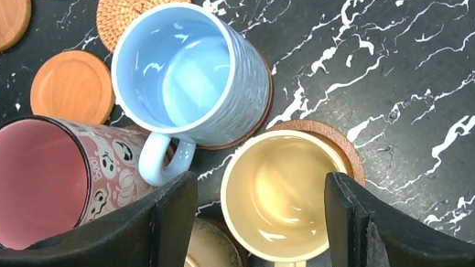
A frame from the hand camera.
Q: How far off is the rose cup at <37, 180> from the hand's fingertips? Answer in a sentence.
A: The straight-line distance between the gripper tips and the rose cup at <37, 180> is 20.0 centimeters.
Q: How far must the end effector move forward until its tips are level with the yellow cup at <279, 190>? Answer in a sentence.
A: In the pointing direction, the distance still to close between the jaws and the yellow cup at <279, 190> is 8.0 centimeters.
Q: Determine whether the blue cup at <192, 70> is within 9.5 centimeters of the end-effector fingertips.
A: no
